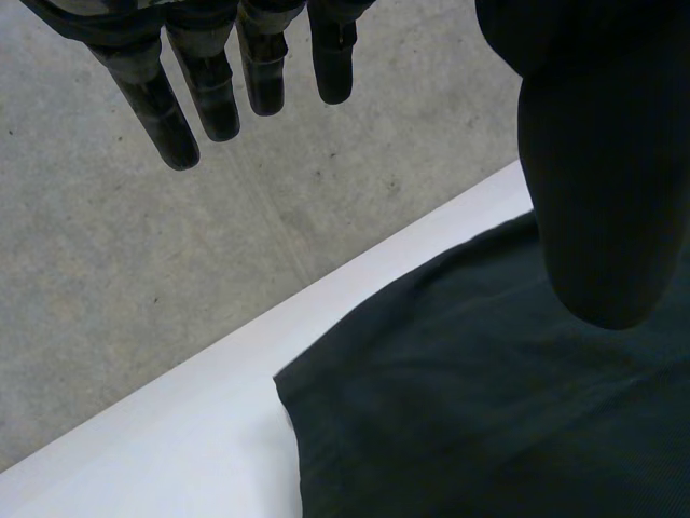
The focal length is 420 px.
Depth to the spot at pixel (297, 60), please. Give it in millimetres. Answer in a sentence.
The spot at pixel (297, 60) has a depth from the camera of 657 mm.

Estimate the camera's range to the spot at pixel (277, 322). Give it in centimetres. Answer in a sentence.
The camera is separated from the spot at pixel (277, 322) by 58.7 cm.

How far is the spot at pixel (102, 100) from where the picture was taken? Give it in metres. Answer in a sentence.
In camera coordinates, the spot at pixel (102, 100) has a depth of 0.564 m.

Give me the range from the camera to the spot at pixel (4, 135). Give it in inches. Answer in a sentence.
The camera sees the spot at pixel (4, 135) at a depth of 20.8 in.

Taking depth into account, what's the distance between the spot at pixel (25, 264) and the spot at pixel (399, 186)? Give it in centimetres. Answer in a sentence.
From the spot at pixel (25, 264) to the spot at pixel (399, 186) it is 56.3 cm.

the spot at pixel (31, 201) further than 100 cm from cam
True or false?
false

